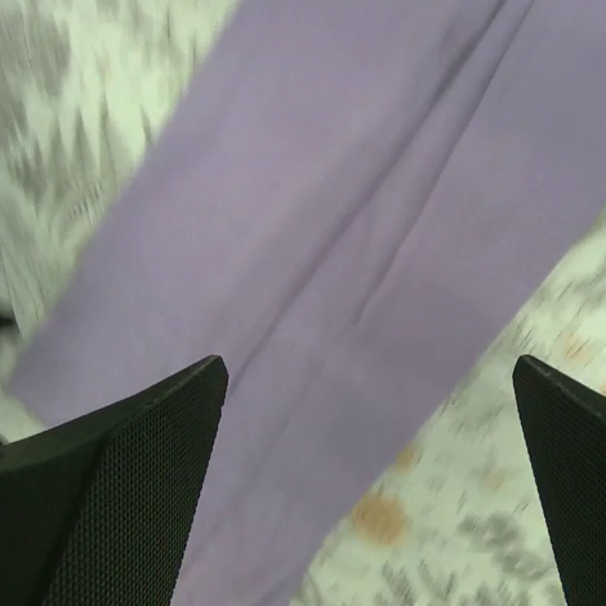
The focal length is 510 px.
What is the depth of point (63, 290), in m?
0.30
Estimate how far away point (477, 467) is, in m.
0.25
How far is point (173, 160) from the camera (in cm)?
28.3
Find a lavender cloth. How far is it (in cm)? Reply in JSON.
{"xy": [382, 160], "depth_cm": 25.5}
